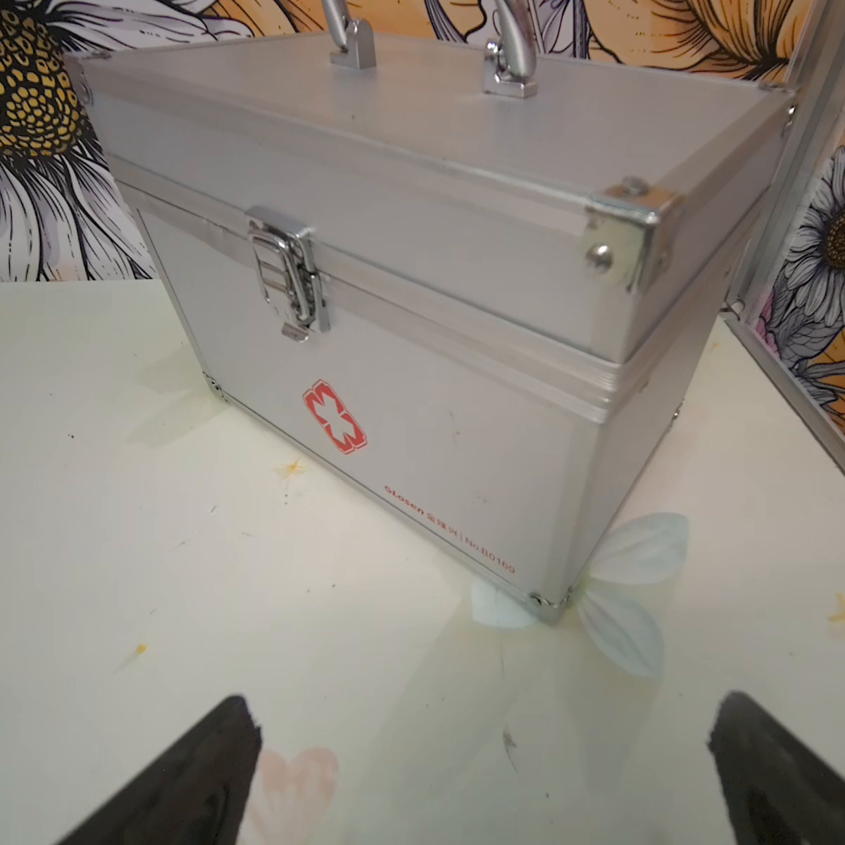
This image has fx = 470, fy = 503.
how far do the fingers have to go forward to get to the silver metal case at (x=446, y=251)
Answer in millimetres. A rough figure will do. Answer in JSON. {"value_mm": 75}
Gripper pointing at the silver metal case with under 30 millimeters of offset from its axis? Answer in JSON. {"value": false}
